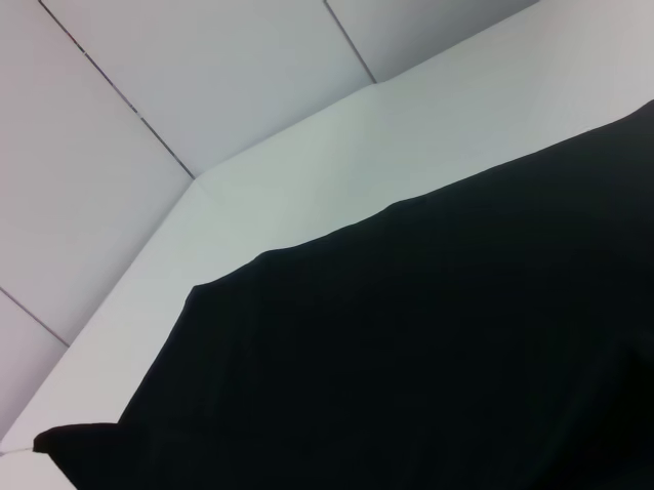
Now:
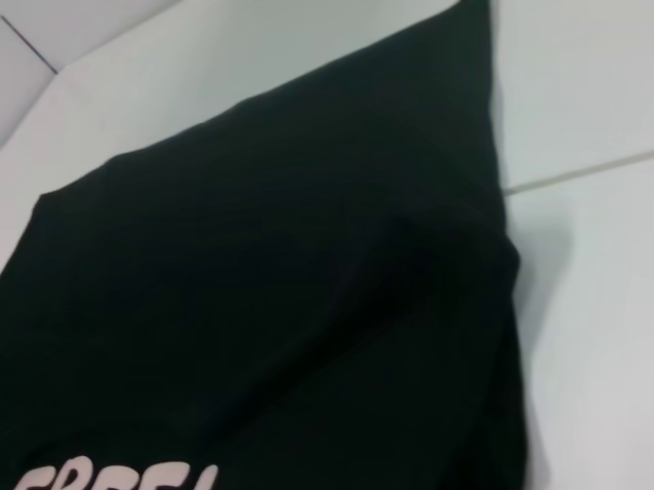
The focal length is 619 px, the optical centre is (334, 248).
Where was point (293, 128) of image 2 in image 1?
[460, 233]
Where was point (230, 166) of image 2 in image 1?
[391, 271]
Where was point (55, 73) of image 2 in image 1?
[193, 178]
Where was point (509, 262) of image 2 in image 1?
out of view
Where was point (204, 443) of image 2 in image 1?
out of view
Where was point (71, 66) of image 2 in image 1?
[209, 172]
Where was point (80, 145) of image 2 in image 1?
[224, 246]
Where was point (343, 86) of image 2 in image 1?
[515, 190]
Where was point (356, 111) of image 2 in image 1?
[535, 216]
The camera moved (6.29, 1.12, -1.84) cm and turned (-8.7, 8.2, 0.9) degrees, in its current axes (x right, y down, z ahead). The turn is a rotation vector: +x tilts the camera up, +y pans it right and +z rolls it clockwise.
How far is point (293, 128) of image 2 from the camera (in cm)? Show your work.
Same point in image 1: (460, 233)
Lens distortion: small
With the camera's turn undone = (460, 233) rotated by (8.7, -8.2, -0.9) degrees = (370, 138)
Shift in x = 370 - 293 = 77 px
Pixels from centre = 370 - 334 = 36 px
Depth = (focal length * move right - pixels from centre * move ahead) / shift = (619 * 6.29 - 36 * (-1.84)) / 77 = (3893.51 - (-66.24)) / 77 = 3959.75 / 77 = 51.4 cm
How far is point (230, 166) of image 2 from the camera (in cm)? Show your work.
Same point in image 1: (391, 271)
Lens distortion: small
With the camera's turn undone = (391, 271) rotated by (8.7, -8.2, -0.9) degrees = (302, 176)
Shift in x = 302 - 230 = 72 px
Pixels from centre = 302 - 334 = -32 px
Depth = (focal length * move right - pixels from centre * move ahead) / shift = (619 * 6.29 - (-32) * (-1.84)) / 72 = (3893.51 - 58.88) / 72 = 3834.63 / 72 = 53.3 cm
